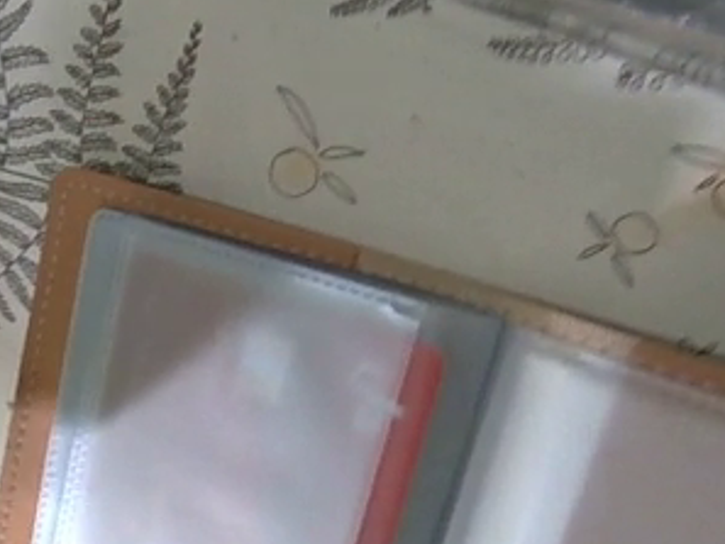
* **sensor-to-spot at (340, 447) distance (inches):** 5.5
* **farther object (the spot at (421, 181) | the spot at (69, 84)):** spot at (69, 84)
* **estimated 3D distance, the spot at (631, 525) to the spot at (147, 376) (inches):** 3.0
